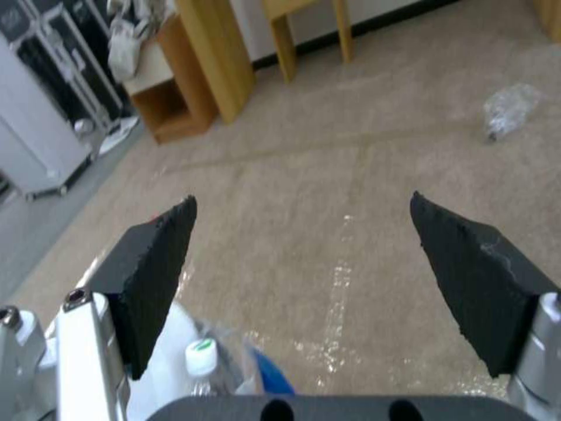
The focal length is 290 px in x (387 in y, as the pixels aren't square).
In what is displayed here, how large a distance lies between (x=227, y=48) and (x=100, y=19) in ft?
5.430

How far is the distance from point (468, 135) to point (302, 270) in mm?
570

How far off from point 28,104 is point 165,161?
3.613ft

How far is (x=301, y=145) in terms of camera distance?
1.160 m

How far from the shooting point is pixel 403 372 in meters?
0.557

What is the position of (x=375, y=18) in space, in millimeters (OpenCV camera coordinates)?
(479, -734, 1471)

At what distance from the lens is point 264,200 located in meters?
1.041

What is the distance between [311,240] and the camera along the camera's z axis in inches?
33.22

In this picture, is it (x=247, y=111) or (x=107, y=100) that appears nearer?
(x=247, y=111)

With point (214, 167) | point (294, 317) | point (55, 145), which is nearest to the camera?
point (294, 317)

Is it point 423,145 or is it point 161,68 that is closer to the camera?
point 423,145

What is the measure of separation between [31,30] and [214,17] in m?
1.707

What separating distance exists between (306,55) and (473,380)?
59.30 inches

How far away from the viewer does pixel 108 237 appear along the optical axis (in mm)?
1373

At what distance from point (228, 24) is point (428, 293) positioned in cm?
146.7

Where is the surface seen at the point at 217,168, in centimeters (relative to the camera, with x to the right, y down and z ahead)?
(-30.3, -14.2, 133.0)

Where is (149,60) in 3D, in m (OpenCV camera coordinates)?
(-0.680, -0.569, 1.460)

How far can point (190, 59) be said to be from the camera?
59.52 inches

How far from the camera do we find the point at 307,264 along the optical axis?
799 millimetres

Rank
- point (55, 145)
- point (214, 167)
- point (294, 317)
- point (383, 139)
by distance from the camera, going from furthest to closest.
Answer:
point (55, 145), point (214, 167), point (383, 139), point (294, 317)

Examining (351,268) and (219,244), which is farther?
(219,244)

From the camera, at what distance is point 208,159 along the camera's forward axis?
1.411 meters

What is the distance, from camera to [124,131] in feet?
7.448
